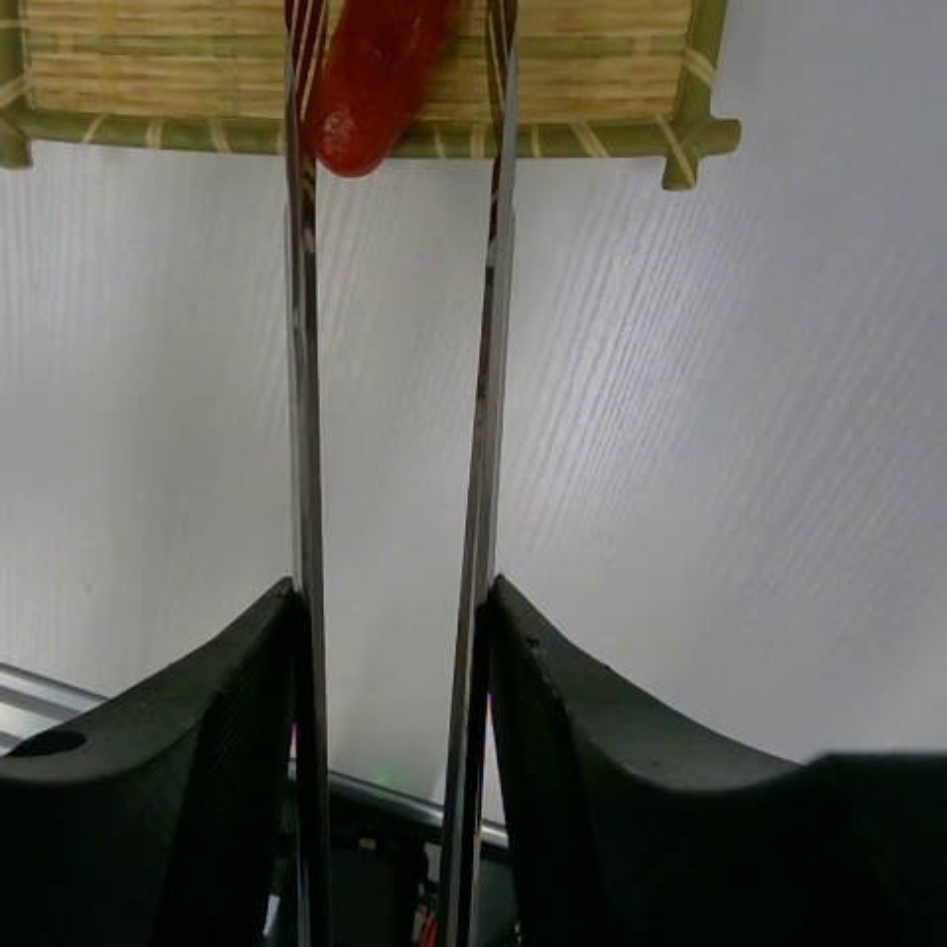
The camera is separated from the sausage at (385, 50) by 202 millimeters.
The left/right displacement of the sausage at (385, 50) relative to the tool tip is 2 millimeters to the left.
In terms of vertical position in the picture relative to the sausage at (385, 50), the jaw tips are further down.
